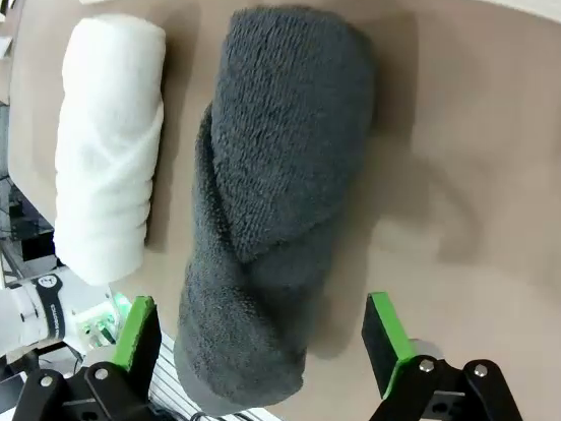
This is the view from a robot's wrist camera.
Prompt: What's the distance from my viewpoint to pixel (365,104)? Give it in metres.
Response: 0.154 m.

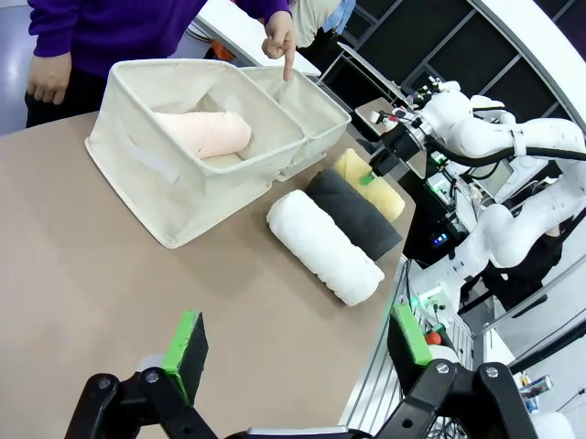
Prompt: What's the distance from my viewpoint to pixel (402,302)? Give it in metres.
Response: 0.945 m.

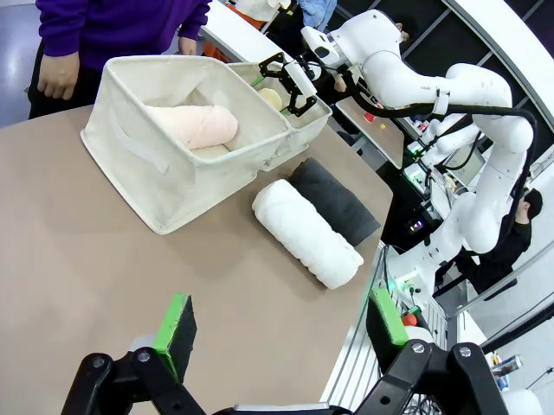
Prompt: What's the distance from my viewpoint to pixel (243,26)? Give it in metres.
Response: 1.473 m.

